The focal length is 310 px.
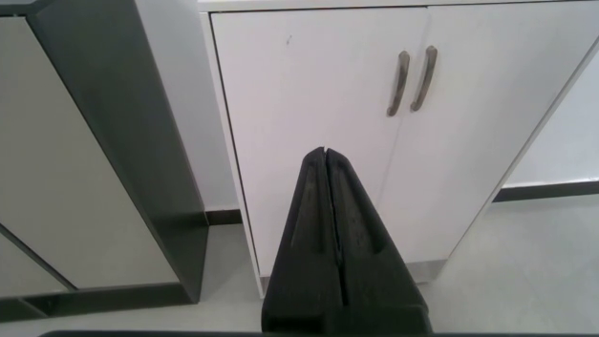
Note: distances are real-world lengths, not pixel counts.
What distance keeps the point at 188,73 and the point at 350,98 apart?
41.4 centimetres

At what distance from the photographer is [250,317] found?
83.7 centimetres

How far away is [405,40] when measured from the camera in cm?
38.8

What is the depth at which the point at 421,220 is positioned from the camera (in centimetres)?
67.4

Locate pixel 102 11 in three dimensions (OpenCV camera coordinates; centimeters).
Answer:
(-29.5, -23.5, 46.7)

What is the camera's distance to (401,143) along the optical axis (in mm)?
508

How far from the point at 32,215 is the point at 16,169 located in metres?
0.116

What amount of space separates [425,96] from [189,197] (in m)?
0.655

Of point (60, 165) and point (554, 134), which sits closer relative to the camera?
point (60, 165)

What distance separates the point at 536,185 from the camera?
1.102m

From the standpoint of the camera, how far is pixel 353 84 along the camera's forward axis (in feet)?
1.387

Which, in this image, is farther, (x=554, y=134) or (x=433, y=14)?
(x=554, y=134)

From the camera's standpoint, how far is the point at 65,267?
0.664 meters

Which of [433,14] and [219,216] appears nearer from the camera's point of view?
[433,14]

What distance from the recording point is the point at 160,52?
0.648 metres

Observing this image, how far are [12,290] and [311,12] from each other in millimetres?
873

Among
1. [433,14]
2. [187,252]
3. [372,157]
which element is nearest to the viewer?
[433,14]

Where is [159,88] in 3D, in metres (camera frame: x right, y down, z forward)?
(-0.305, -0.174, 0.676)

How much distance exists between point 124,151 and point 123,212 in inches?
4.81

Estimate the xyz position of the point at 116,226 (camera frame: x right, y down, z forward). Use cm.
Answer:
(-34.7, 11.0, 58.5)

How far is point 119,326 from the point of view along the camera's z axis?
0.798 metres

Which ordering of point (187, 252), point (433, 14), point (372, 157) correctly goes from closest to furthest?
point (433, 14)
point (372, 157)
point (187, 252)

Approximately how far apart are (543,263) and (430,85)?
87.8cm
